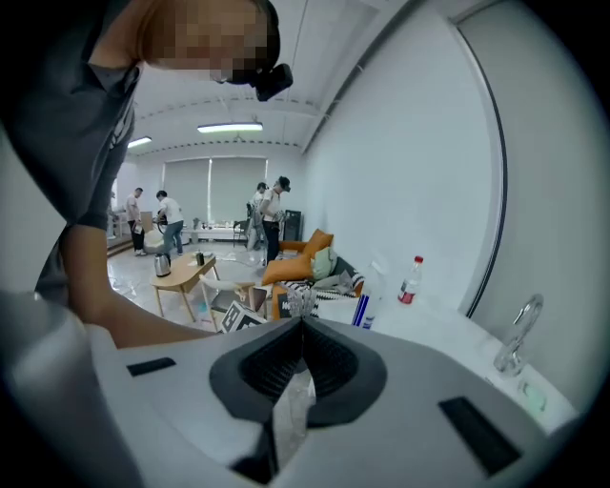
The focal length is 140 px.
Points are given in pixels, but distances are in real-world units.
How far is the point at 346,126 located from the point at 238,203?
352.7 cm

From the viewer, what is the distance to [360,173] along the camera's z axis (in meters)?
1.14

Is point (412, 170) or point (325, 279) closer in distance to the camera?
point (412, 170)

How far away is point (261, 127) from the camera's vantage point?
6.564 feet

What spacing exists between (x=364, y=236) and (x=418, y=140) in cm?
75.7

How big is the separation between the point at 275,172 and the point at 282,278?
3361 mm

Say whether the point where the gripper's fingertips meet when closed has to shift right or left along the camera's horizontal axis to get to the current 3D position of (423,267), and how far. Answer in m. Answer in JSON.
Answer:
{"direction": "right", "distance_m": 0.580}

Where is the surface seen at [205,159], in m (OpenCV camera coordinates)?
(-2.889, -2.518, 3.346)

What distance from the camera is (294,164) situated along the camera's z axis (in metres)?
3.71

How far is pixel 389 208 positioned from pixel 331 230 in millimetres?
1016

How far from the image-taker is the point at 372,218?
1.00m

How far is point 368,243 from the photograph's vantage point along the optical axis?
1053 millimetres

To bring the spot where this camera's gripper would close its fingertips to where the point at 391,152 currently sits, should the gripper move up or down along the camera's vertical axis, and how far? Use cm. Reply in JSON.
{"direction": "up", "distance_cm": 65.9}

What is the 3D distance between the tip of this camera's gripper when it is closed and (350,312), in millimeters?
420

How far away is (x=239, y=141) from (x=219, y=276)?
3.52 m

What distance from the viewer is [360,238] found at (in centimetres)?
115.9

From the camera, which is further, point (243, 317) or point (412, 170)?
point (412, 170)

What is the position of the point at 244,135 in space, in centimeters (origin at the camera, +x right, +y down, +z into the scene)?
(-147.2, -270.8, 288.5)

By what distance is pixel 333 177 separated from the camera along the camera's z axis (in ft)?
5.78

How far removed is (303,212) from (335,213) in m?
2.17

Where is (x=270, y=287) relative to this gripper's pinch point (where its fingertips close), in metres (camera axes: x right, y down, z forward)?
(-0.461, 0.520, 1.800)

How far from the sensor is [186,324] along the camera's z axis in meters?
1.06

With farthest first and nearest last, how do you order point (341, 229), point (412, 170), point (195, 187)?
point (195, 187) > point (341, 229) > point (412, 170)

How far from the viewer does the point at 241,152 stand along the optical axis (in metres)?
3.39

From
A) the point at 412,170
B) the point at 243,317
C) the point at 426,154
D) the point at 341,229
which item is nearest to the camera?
the point at 243,317

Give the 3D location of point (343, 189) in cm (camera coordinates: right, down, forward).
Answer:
(42.8, -61.8, 148.2)

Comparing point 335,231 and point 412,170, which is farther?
point 335,231
